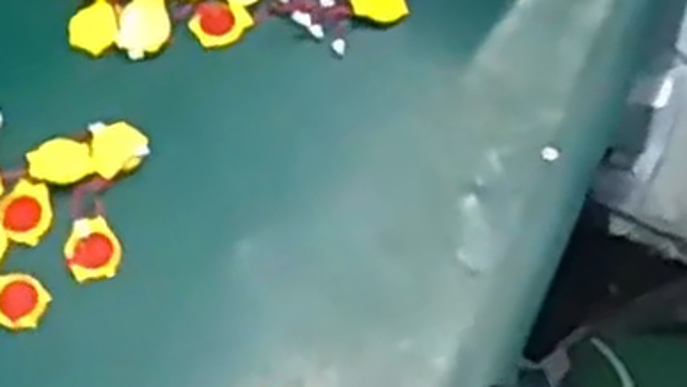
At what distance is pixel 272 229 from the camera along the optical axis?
0.49 m

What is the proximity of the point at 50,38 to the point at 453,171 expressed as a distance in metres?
0.18

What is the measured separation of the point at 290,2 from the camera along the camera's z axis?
1.727 ft

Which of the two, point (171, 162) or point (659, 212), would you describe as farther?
point (659, 212)

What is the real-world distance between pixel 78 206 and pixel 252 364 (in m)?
0.09

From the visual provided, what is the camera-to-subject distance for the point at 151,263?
470 millimetres

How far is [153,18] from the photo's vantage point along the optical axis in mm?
512

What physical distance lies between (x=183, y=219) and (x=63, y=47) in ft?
0.31

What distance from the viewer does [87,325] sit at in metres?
0.46

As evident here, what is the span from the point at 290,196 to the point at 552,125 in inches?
4.44

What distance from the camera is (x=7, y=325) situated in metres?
0.45

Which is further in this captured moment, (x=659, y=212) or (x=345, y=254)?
(x=659, y=212)

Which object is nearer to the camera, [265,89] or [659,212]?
[265,89]

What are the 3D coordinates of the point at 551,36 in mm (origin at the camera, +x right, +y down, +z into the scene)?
(89, -68, 531)

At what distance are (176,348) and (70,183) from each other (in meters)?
0.08

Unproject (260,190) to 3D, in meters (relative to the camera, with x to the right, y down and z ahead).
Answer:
(-0.034, -0.001, 0.495)

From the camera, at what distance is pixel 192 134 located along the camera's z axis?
496 millimetres

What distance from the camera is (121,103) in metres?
0.50

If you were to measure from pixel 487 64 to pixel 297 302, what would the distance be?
5.29 inches

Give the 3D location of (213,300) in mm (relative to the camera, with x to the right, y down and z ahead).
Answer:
(-50, 41, 473)

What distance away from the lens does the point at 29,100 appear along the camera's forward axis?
0.49m
